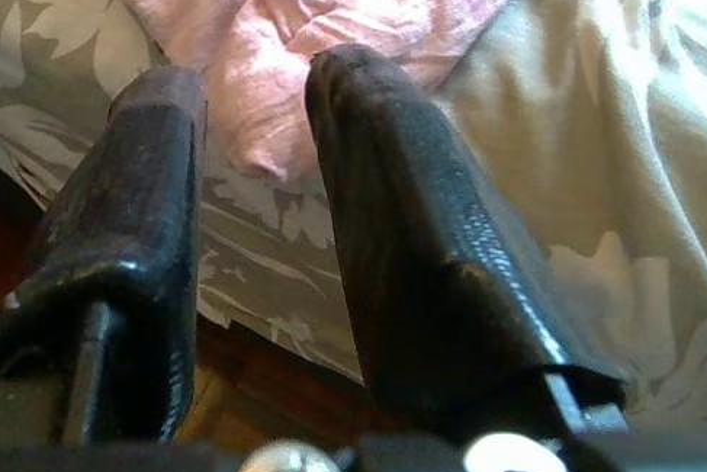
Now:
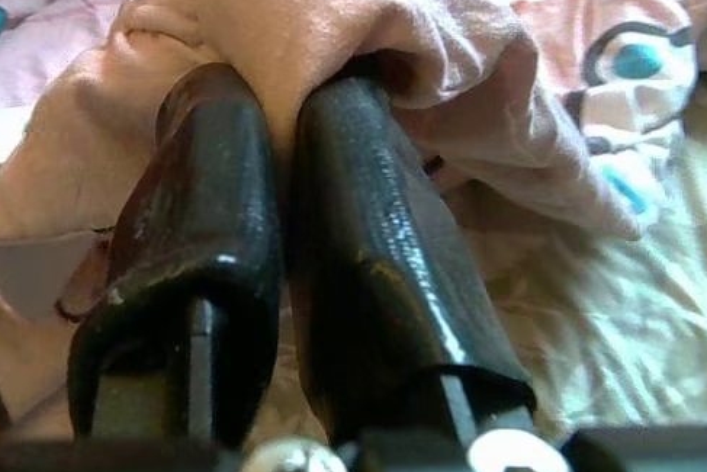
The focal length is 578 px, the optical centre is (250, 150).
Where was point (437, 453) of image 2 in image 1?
on the gripper
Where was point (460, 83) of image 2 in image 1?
moved
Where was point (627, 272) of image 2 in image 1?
out of view
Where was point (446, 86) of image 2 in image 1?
moved
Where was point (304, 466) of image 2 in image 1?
on the gripper
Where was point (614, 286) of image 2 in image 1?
out of view
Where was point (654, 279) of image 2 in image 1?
out of view
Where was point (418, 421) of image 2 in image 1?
on the gripper
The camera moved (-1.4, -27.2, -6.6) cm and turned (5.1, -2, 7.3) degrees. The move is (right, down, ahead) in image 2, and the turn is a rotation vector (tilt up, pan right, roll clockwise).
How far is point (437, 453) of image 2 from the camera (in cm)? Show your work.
Match in image 1: it moves with the camera, so can't triangulate
Estimated depth ~ 5.5 cm
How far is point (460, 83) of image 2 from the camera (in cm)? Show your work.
Match in image 1: it moved, so can't triangulate
Estimated depth ~ 9.2 cm
